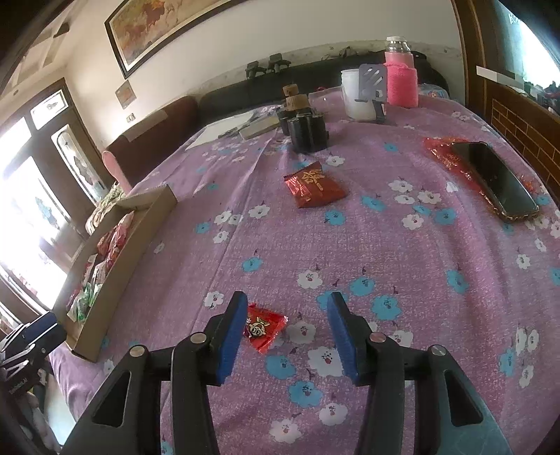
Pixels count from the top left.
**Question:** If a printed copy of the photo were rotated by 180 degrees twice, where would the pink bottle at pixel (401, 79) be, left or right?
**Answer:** right

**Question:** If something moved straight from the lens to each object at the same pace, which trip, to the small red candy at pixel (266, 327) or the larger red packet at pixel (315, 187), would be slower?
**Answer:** the larger red packet

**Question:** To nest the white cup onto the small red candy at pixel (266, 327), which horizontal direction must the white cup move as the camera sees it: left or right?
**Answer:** left

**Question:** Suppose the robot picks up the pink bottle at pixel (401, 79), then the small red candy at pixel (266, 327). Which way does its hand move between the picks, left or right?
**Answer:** left

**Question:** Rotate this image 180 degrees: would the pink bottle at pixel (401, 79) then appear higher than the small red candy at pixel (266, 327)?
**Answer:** no

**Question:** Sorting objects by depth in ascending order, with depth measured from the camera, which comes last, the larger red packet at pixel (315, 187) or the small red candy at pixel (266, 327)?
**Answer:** the larger red packet

